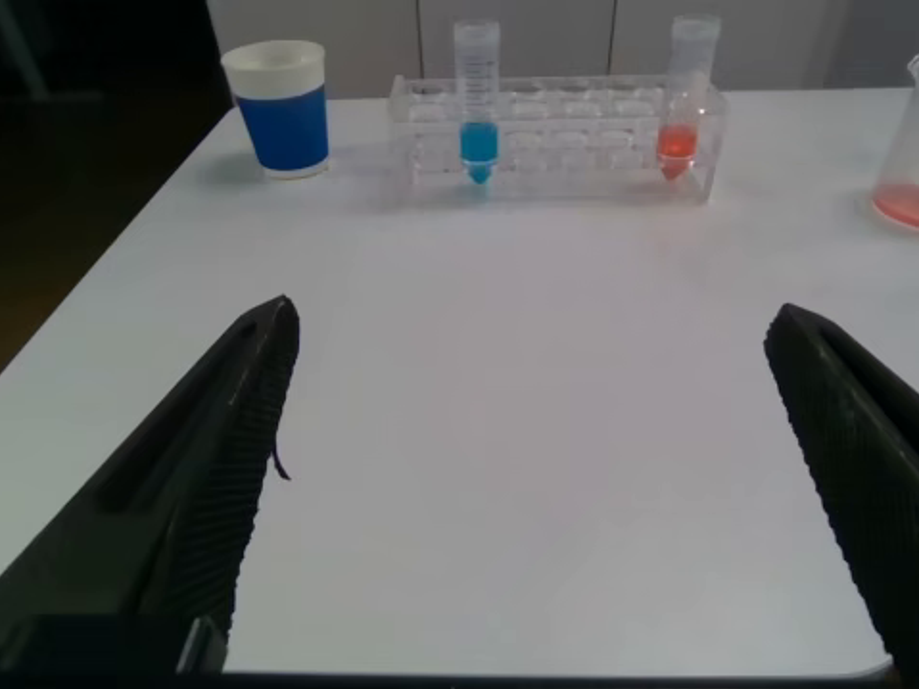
- How wide is the white-and-blue paper cup, so I know how far to open the claw? Measure in mm. Number only.
= 63
- How long would the white-and-blue paper cup be if I held it up to a ruler? Measure in mm. Number only.
= 109
